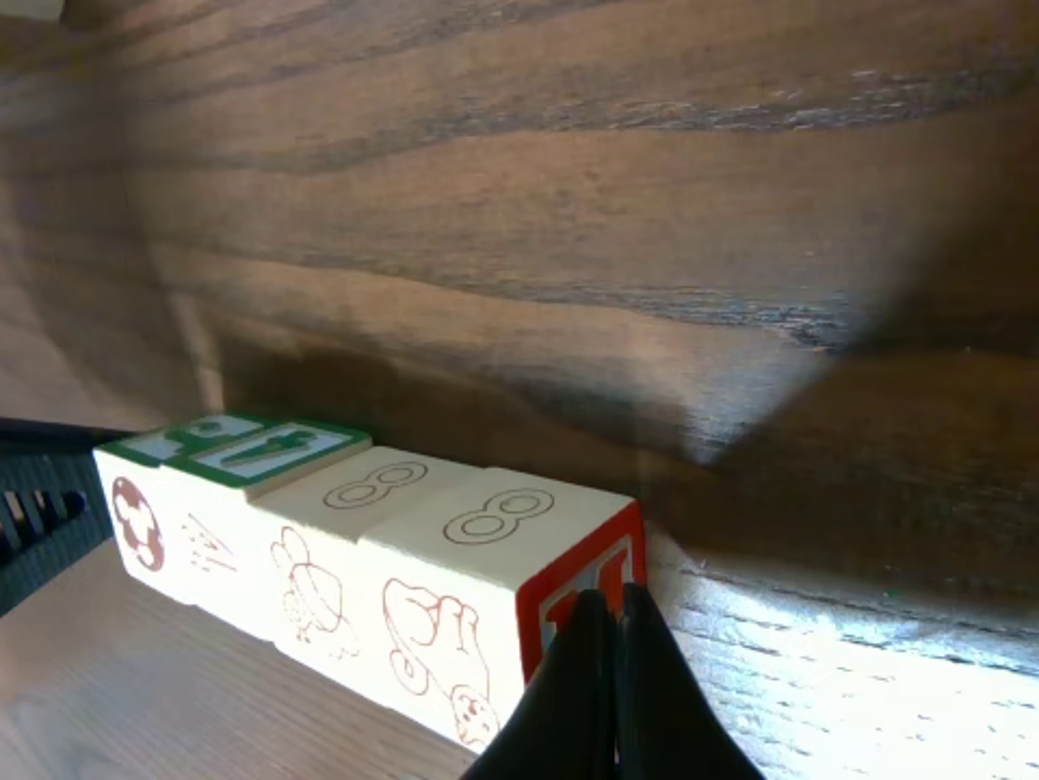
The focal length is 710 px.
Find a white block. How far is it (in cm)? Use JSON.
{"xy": [314, 516], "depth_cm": 11.2}
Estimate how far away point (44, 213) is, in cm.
20.4
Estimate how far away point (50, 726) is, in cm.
37.0
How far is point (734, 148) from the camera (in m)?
0.086
